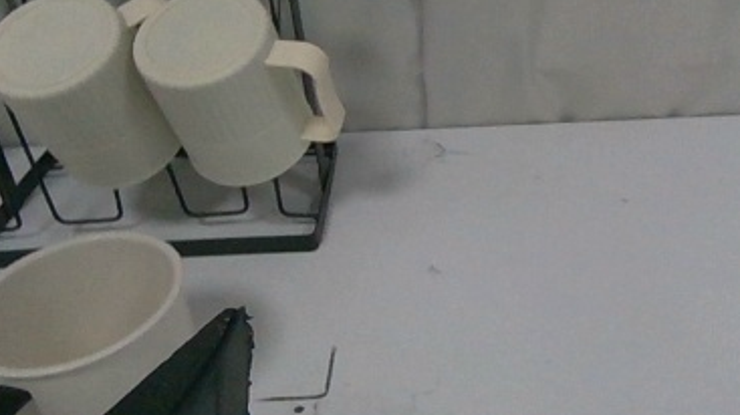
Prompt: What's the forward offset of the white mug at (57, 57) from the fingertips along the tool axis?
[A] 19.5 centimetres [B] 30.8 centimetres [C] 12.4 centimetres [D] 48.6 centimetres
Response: B

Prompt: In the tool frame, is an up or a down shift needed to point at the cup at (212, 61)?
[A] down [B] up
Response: A

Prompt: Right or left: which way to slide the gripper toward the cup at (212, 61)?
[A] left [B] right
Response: A

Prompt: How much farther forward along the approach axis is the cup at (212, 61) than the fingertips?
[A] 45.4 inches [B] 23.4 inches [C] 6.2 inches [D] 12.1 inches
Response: D

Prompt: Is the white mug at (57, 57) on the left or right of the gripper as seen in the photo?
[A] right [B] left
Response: B

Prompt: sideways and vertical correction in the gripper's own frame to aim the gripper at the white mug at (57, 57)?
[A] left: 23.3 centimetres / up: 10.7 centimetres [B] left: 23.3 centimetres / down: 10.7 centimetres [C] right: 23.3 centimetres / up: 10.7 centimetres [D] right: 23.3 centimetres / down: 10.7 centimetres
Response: B

